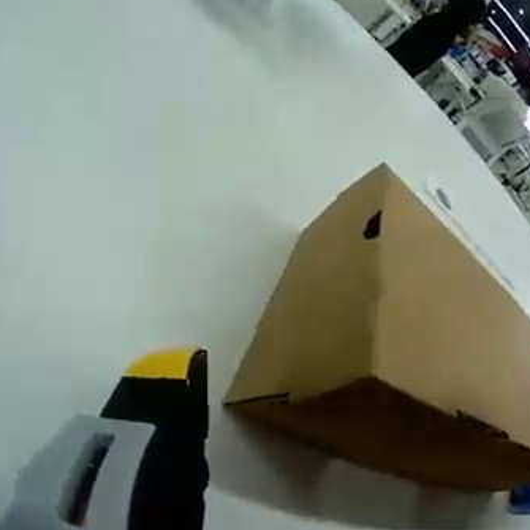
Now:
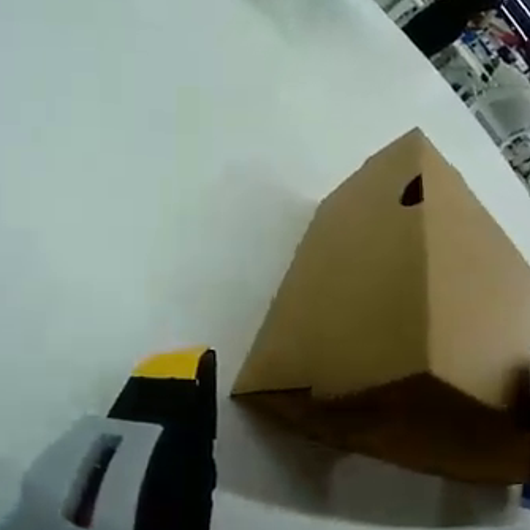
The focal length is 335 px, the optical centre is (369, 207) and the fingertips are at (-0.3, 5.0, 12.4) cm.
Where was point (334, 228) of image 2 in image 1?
[310, 258]
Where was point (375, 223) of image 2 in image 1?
[343, 255]
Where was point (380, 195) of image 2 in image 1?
[347, 228]
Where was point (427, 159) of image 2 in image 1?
[391, 193]
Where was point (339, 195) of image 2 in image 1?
[316, 226]
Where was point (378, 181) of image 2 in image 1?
[347, 215]
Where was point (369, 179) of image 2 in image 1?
[339, 213]
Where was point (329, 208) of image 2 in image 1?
[308, 238]
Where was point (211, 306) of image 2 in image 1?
[200, 325]
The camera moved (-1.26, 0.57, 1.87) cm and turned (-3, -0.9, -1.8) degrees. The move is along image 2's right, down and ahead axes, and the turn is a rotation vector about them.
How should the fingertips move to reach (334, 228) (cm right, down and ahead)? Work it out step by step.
Match in image 1: (310, 258)
Lens distortion: too large to triangulate
Depth: about 17.6 cm
Right of the camera = (x - centre x) * depth / focal length = (334 - 369) * 17.6 / 335 = -1.8 cm
Down from the camera = (y - centre y) * depth / focal length = (228 - 207) * 17.6 / 335 = 1.1 cm
Offset = (right, down, depth) - fingertips = (-1.8, 1.1, 17.6) - (-0.3, 5.0, 12.4) = (-1.5, -3.9, 5.2) cm
If I closed now, would that point be between the fingertips? no
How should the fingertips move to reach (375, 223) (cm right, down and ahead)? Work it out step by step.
Match in image 1: (343, 255)
Lens distortion: small
Corrected for the turn = (343, 255) rotated by (3, 0.9, 1.8) degrees = (347, 236)
Parallax in x = 347 - 375 = -28 px
Pixels from centre = 347 - 369 = -22 px
Depth = (focal length * move right - pixels from centre * move ahead) / parallax = (335 * (-1.26) - (-22) * 1.87) / (-28) = (-422.1 - (-41.14)) / (-28) = -380.96 / (-28) = 13.6 cm
Right of the camera = (x - centre x) * depth / focal length = (375 - 369) * 13.6 / 335 = 0.2 cm
Down from the camera = (y - centre y) * depth / focal length = (223 - 207) * 13.6 / 335 = 0.6 cm
Offset = (right, down, depth) - fingertips = (0.2, 0.6, 13.6) - (-0.3, 5.0, 12.4) = (0.5, -4.4, 1.2) cm
If I closed now, would that point be between the fingertips? no
